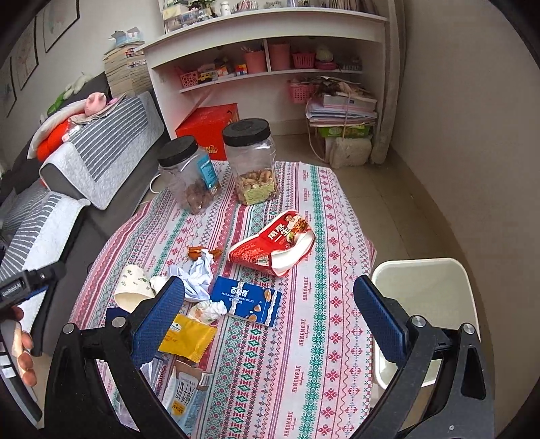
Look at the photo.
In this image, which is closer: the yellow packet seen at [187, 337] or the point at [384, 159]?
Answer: the yellow packet seen at [187, 337]
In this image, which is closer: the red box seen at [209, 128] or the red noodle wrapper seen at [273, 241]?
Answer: the red noodle wrapper
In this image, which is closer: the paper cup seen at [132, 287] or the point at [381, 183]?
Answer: the paper cup seen at [132, 287]
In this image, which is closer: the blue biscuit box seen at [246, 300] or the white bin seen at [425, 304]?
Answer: the blue biscuit box
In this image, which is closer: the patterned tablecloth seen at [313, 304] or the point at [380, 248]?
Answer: the patterned tablecloth seen at [313, 304]
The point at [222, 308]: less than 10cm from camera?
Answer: nope
